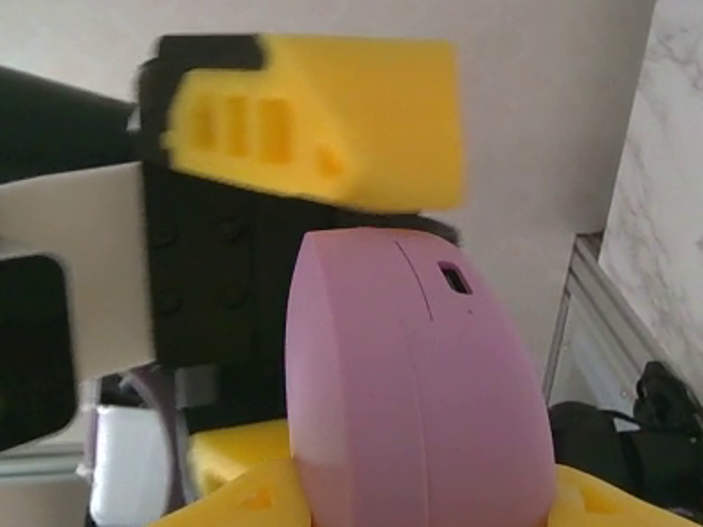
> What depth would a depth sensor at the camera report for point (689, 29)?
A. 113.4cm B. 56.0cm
B
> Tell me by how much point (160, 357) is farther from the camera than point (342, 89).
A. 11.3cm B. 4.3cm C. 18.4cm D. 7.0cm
D
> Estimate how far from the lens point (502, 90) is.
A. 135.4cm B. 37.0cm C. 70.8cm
C
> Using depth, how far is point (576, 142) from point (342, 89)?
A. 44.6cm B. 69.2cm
B
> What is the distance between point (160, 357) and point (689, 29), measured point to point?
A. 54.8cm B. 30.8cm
A
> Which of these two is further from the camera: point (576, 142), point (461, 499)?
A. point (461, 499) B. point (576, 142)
B
